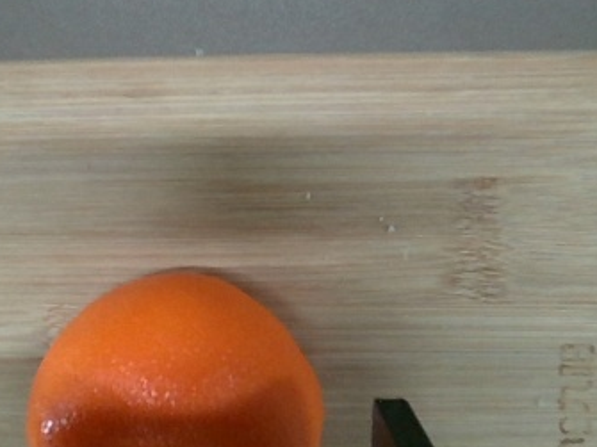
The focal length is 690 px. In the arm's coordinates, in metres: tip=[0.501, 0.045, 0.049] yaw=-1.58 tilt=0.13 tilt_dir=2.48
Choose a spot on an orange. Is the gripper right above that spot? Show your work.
Orange: pixel (175, 421)
Spot straight below the gripper: (170, 414)
Error right in the image ≈ 0.002 m
Error up in the image ≈ 0.003 m
Image right, in the arm's axes = (cos(yaw), sin(yaw)) = (cos(-1.58), sin(-1.58)) = (-0.009, -1.000)
Image up, in the arm's axes = (-sin(yaw), cos(yaw)) = (1.000, -0.009)
Move = error right · image right + error up · image up = 0.002 · (-0.009, -1.000) + 0.003 · (1.000, -0.009) = (0.003, -0.002) m
Goal = tip + move = (0.501, 0.045) + (0.003, -0.002) = (0.504, 0.043) m
Distance to move = √(0.003² + (-0.002)²) = 0.004 m
Lined up (within 0.02 m)? 0.004 < 0.02, so yes
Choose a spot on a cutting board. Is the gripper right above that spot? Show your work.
Cutting board: pixel (451, 221)
Spot straight below the gripper: (170, 414)
Error right in the image ≈ 0.076 m
Error up in the image ≈ 0.035 m
Image right, in the arm's axes = (cos(yaw), sin(yaw)) = (cos(-1.58), sin(-1.58)) = (-0.009, -1.000)
Image up, in the arm's axes = (-sin(yaw), cos(yaw)) = (1.000, -0.009)
Move = error right · image right + error up · image up = 0.076 · (-0.009, -1.000) + 0.035 · (1.000, -0.009) = (0.034, -0.076) m
Goal = tip + move = (0.501, 0.045) + (0.034, -0.076) = (0.535, -0.031) m
Distance to move = √(0.034² + (-0.076)²) = 0.083 m
Lined up (within 0.02 m)? 0.083 ≥ 0.02, so no
